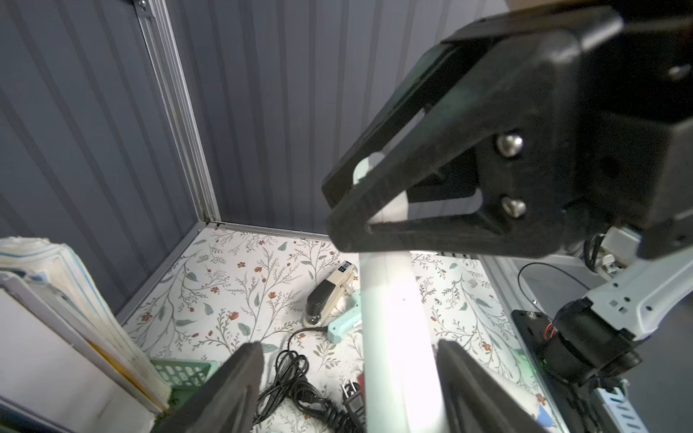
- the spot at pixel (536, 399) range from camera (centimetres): 37.8
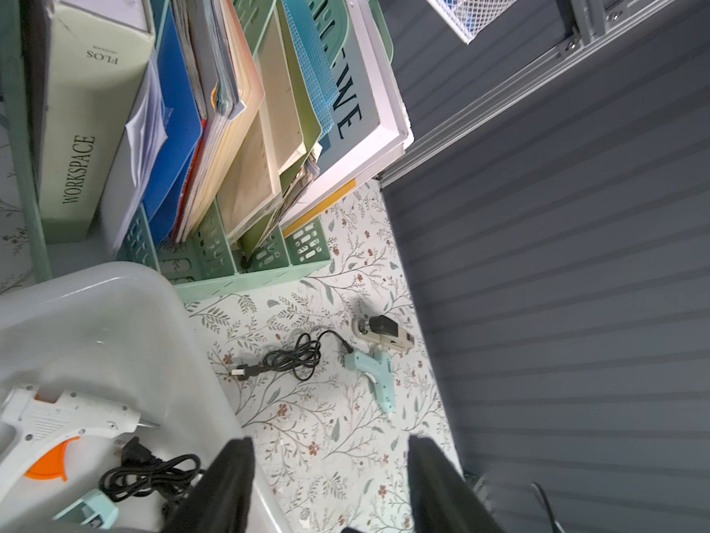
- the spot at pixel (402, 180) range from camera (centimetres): 85.8
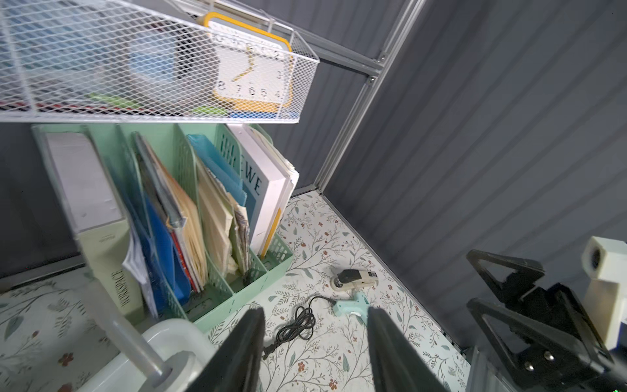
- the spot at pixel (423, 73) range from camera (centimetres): 61.2
